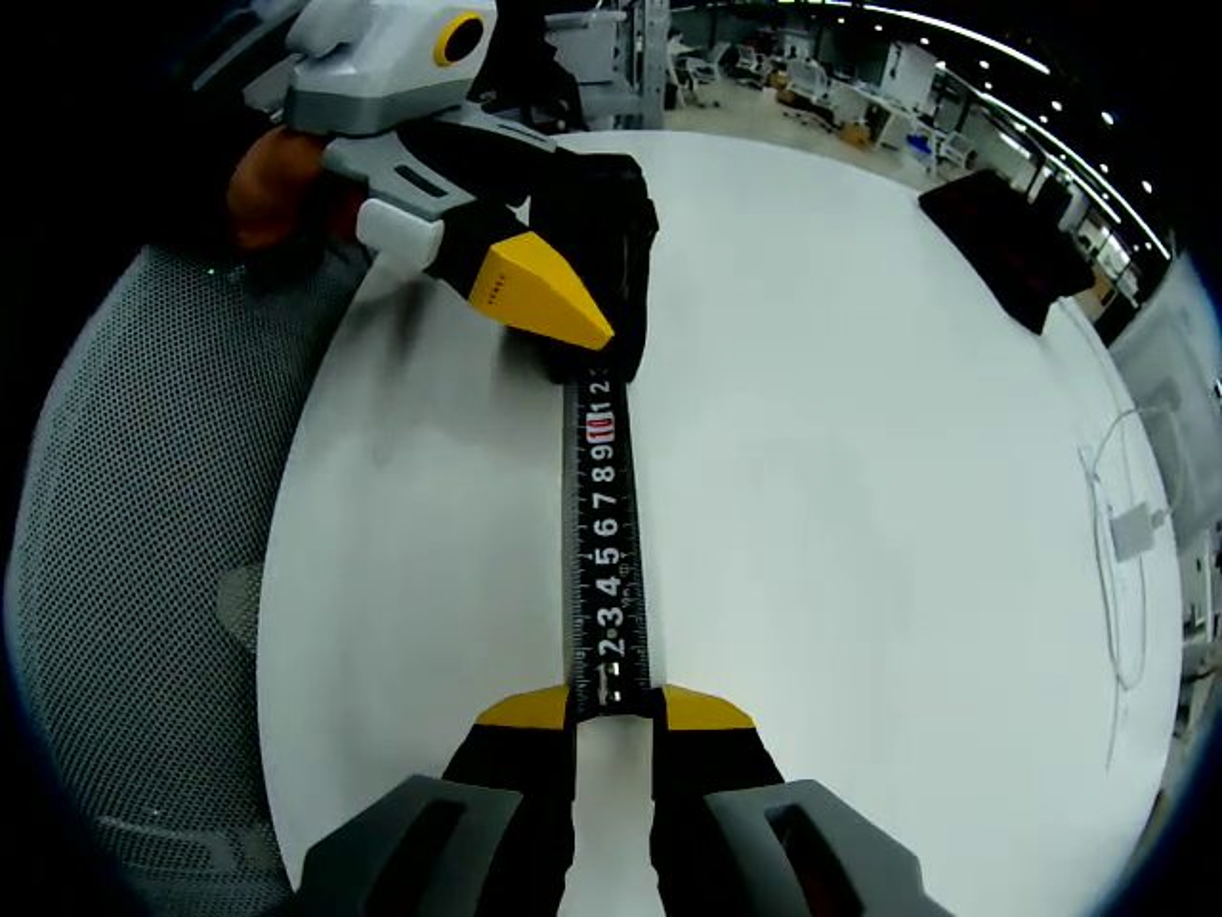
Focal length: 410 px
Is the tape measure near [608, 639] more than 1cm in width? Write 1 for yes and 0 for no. 1
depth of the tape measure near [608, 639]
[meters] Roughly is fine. About 0.11m.
